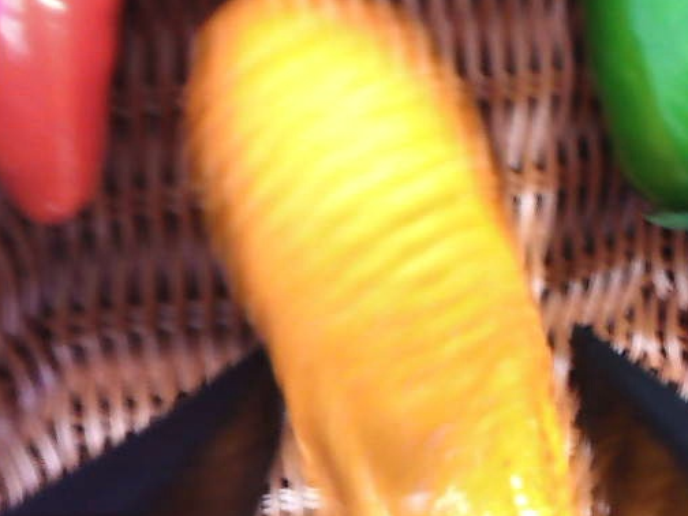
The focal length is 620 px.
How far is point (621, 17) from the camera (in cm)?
11.3
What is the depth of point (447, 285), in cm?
9.1
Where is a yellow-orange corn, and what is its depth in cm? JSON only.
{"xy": [382, 220], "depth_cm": 9.0}
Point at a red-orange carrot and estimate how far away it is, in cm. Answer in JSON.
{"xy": [49, 30], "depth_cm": 9.3}
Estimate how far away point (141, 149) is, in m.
0.119
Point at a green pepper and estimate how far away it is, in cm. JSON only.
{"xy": [676, 44], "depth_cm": 10.8}
